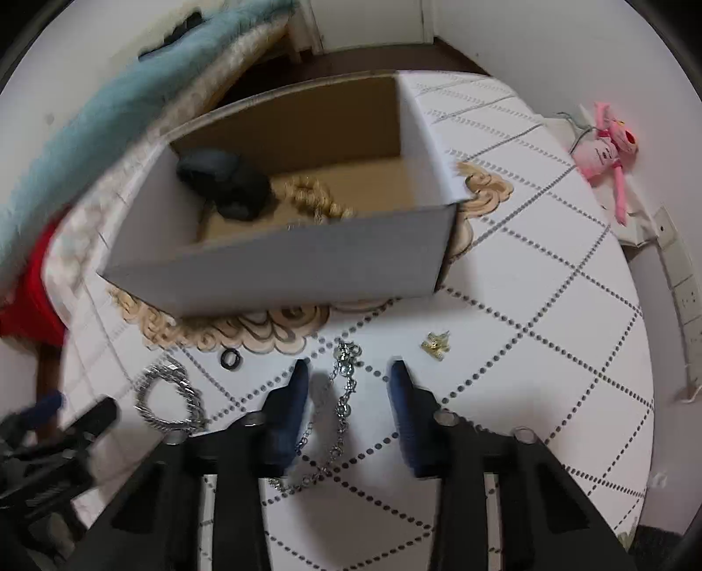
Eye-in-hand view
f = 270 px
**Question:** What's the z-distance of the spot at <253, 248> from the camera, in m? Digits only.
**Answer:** 0.094

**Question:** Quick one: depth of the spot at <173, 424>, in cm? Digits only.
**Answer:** 13.7

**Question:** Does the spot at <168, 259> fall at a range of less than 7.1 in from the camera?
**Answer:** yes

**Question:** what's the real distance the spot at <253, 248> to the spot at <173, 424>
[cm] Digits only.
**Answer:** 13.6

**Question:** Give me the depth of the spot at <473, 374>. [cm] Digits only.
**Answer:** 12.2

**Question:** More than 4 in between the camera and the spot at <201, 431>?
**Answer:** yes

